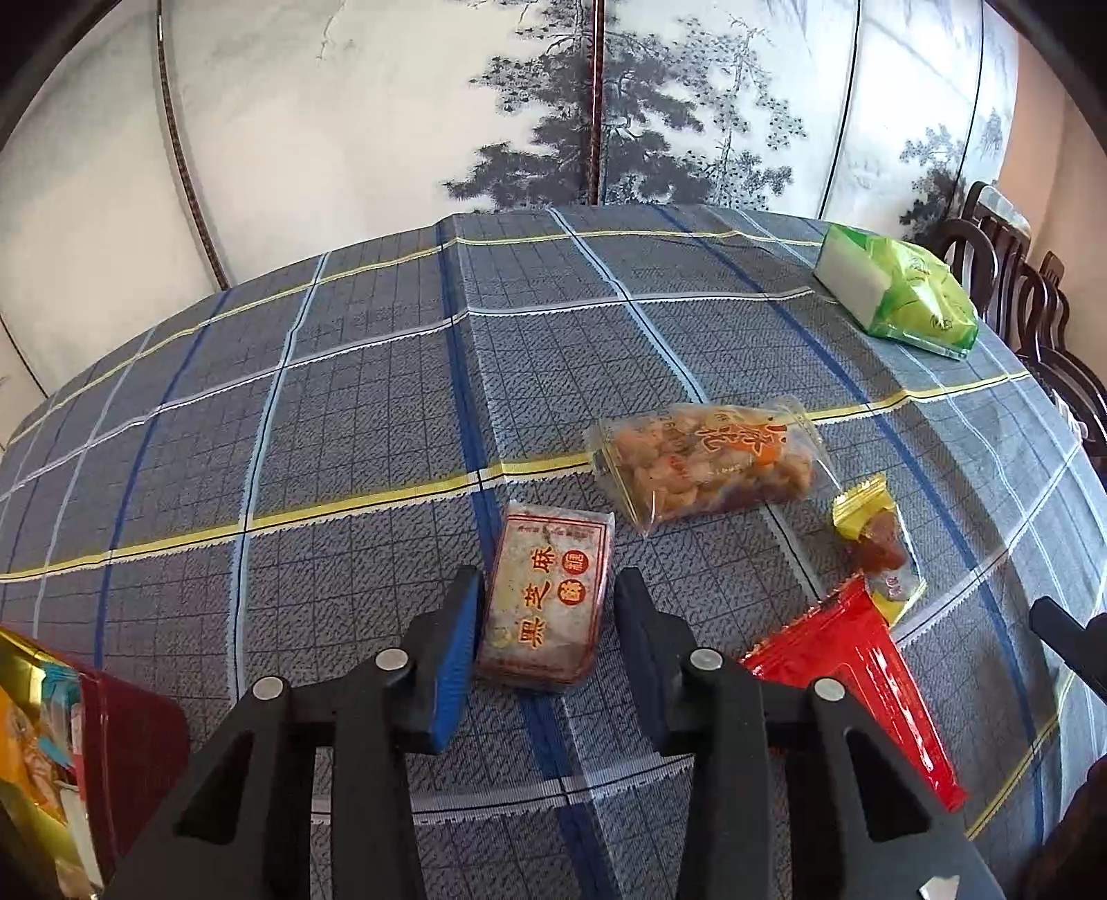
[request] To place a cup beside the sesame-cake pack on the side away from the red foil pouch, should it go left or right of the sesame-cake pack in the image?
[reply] left
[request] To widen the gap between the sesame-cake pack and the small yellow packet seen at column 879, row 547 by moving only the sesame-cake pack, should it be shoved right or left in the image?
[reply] left
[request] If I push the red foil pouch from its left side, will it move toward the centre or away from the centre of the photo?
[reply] away from the centre
